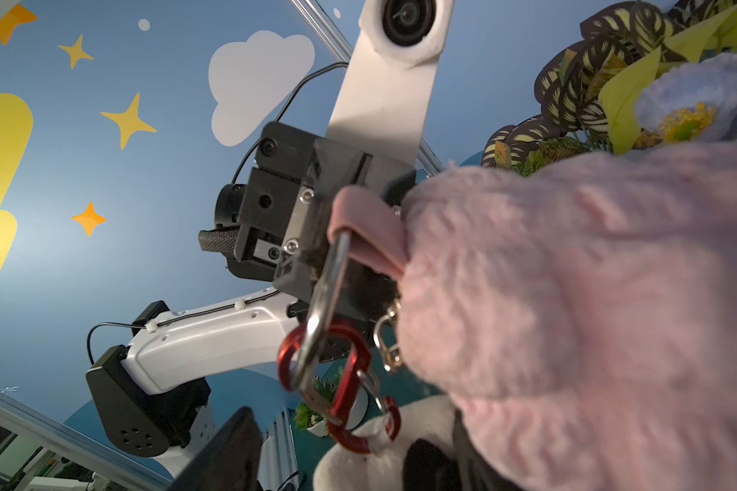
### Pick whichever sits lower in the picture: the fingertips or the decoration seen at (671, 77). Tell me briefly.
In the picture, the fingertips appear lower than the decoration seen at (671, 77).

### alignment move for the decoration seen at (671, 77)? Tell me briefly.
Move 18.4 cm right and 9.4 cm up.

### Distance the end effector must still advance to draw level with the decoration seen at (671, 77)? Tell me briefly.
Roughly 14.1 cm.

